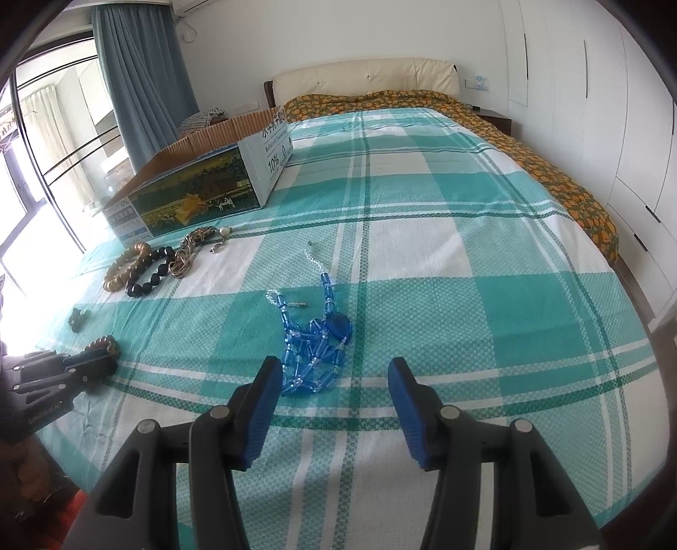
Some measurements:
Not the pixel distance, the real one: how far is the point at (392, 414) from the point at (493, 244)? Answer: 0.151 m
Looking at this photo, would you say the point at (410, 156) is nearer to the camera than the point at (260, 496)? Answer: no
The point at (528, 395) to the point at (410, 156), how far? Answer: 0.322 m
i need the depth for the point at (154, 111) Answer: 1.199 m
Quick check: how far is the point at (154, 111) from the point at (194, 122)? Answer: 0.632 m
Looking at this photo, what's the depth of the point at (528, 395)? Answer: 0.100 m
